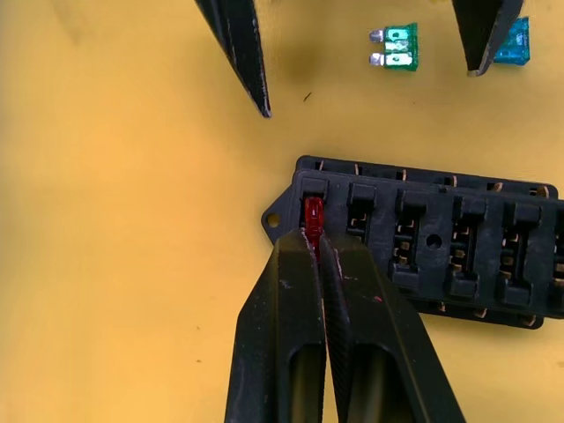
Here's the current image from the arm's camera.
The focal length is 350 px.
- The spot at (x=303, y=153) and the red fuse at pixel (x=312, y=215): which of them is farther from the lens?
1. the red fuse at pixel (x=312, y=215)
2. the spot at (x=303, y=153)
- 2.
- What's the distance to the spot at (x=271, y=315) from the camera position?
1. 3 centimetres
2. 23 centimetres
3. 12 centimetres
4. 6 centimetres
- 4.
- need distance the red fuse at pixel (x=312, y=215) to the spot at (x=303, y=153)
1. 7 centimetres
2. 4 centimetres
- 2.
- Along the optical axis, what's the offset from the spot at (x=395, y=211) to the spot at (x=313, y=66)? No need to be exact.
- 3 centimetres
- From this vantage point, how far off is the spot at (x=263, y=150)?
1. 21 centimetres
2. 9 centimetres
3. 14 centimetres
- 3.
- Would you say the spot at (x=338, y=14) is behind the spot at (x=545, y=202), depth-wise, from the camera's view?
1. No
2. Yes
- 2.
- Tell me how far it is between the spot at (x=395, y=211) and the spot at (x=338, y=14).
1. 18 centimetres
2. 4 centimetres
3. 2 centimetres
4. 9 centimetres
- 4.
